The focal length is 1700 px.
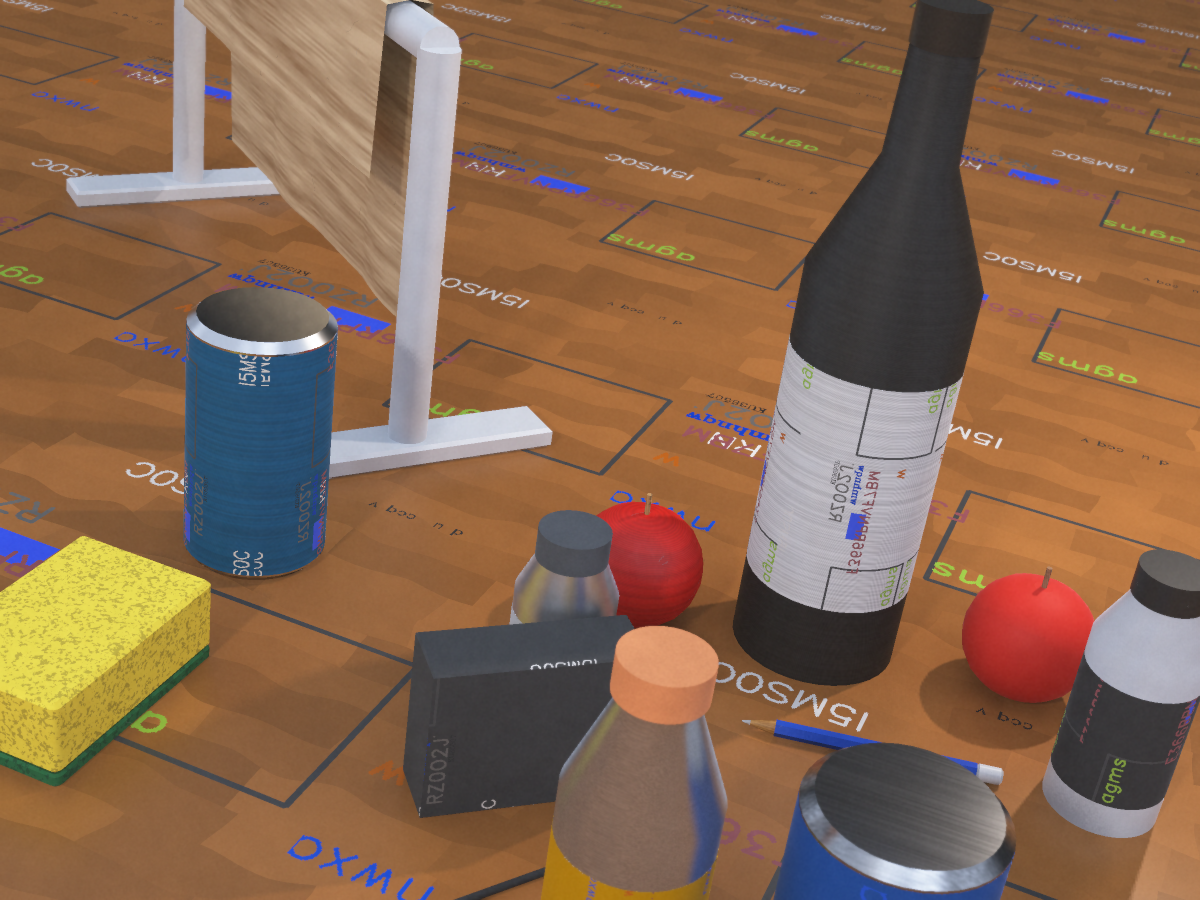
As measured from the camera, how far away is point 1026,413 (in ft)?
3.460

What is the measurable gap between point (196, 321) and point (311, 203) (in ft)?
1.009

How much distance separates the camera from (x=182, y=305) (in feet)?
3.398

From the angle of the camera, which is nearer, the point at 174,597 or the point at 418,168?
the point at 174,597

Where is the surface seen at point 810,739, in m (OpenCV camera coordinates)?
(0.090, 0.124, 0.728)

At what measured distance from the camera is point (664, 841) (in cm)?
49.1

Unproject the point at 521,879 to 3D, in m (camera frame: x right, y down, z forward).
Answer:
(-0.029, 0.160, 0.633)

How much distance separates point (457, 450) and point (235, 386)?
0.627 feet

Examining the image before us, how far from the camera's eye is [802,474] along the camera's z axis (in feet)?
2.400

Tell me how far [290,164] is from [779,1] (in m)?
1.033

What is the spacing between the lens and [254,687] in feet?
2.354

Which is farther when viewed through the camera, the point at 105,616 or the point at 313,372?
the point at 313,372

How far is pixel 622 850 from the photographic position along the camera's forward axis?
492mm

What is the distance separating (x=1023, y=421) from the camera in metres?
1.044

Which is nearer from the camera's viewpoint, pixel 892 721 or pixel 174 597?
pixel 174 597

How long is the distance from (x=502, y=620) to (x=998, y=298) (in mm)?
577

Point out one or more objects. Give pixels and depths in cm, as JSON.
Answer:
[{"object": "box", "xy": [503, 710], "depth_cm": 64.5}, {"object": "sponge", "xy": [91, 652], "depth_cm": 66.0}]

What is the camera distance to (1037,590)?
0.761m
